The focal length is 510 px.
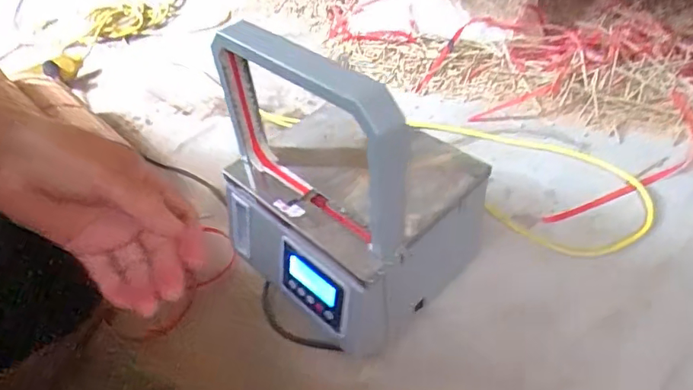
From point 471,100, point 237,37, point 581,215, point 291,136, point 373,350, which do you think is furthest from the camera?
point 471,100

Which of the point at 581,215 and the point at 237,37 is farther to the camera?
the point at 581,215

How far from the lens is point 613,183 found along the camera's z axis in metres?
0.806

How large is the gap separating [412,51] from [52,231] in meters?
0.861

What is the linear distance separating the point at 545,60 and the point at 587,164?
272 mm

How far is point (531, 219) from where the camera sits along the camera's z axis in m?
0.775

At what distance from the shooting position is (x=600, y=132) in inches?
35.33

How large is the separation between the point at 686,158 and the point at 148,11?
1.279 meters

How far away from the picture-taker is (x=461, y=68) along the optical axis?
101.5 centimetres

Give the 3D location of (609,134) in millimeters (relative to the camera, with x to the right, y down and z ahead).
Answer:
(461, -106, 892)

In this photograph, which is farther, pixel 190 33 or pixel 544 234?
pixel 190 33

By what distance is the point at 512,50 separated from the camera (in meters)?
1.021

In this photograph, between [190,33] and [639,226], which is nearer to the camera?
[639,226]

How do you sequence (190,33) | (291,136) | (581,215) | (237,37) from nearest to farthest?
1. (237,37)
2. (291,136)
3. (581,215)
4. (190,33)

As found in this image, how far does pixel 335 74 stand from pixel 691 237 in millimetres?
599

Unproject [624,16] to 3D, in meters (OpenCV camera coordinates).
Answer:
(0.681, -0.438, 1.248)

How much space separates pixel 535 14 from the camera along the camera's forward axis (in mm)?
1128

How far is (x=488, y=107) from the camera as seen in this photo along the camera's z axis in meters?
0.959

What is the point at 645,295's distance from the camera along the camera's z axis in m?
0.659

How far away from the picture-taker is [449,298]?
657 mm

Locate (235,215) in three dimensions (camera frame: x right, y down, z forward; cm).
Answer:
(-14.7, 2.8, 67.6)

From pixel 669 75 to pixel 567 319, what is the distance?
0.616m

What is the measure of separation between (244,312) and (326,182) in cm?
22.4
